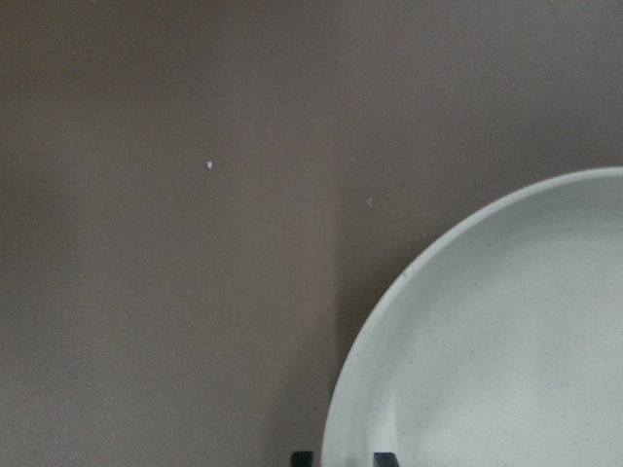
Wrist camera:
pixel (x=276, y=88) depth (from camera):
17 centimeters
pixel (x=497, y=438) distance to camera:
17 centimeters
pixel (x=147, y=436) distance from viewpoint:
17 centimeters
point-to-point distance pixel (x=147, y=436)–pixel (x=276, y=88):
14 centimeters
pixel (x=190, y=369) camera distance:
17 centimeters
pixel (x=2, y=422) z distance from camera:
17 centimeters
